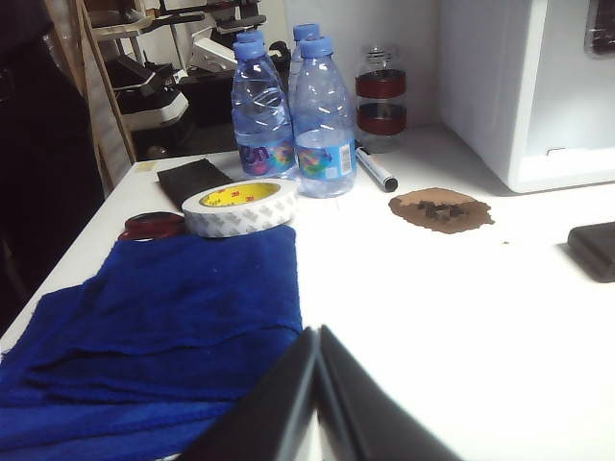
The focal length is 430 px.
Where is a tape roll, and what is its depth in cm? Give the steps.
Pixel: (246, 206)
Edge pixels: (185, 221), (297, 195)
Size in the image = sqrt((297 - 185)^2 + (221 - 195)^2) = 115 px
True size ≈ 11.4 cm
Depth = focal length * true size / size in the image = 430 * 11.4 / 115 = 42.6 cm
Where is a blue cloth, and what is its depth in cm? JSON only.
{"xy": [129, 359], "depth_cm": 30.4}
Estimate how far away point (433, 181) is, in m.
0.50
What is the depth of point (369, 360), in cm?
29.8
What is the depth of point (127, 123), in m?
2.73
